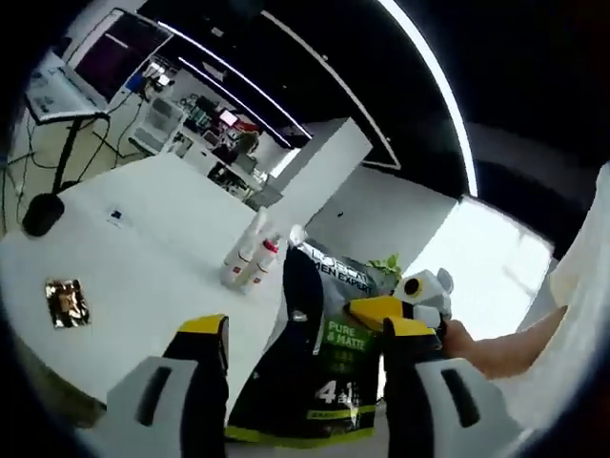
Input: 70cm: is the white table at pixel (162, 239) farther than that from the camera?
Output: no
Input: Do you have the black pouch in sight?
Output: yes
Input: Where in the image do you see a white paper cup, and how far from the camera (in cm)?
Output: white paper cup not found
